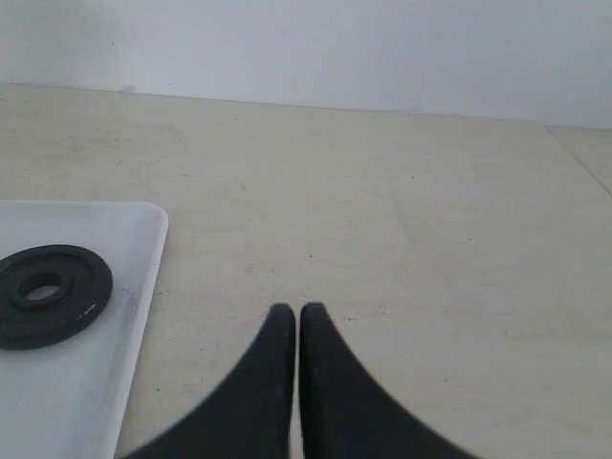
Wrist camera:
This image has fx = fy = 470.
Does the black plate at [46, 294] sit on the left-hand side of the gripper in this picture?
Yes.
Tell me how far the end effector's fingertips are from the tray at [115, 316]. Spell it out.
Twenty-six centimetres.
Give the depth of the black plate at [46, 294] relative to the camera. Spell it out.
Thirty-five centimetres.
